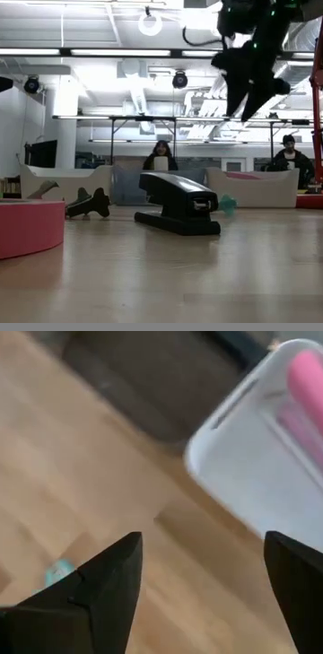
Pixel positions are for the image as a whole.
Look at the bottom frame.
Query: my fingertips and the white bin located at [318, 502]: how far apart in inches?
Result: 8.0
